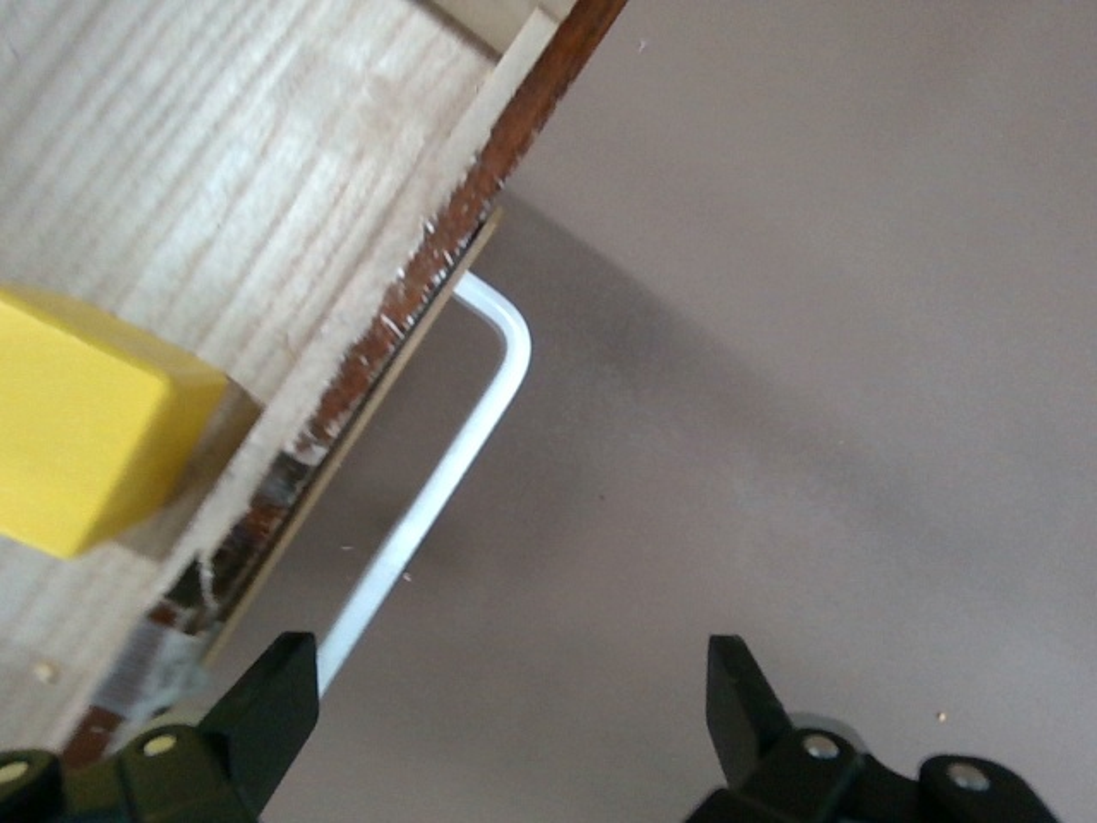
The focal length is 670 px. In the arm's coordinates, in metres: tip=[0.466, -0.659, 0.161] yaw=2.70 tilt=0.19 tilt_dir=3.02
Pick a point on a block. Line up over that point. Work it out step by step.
Block: at (108, 407)
Where the gripper would land: (473, 535)
Error right in the image ≈ -0.089 m
Error up in the image ≈ 0.067 m
Image right, in the arm's axes = (cos(yaw), sin(yaw)) = (cos(2.70), sin(2.70)) = (-0.904, 0.427)
Image up, in the arm's axes = (-sin(yaw), cos(yaw)) = (-0.427, -0.904)
Move = error right × image right + error up × image up = -0.089 × (-0.904, 0.427) + 0.067 × (-0.427, -0.904) = (0.052, -0.099) m
New position = tip + move = (0.466, -0.659) + (0.052, -0.099) = (0.518, -0.758) m
Length of the move = √(0.052² + (-0.099)²) = 0.112 m
Lined up already (within 0.02 m)? 0.112 ≥ 0.02, so no
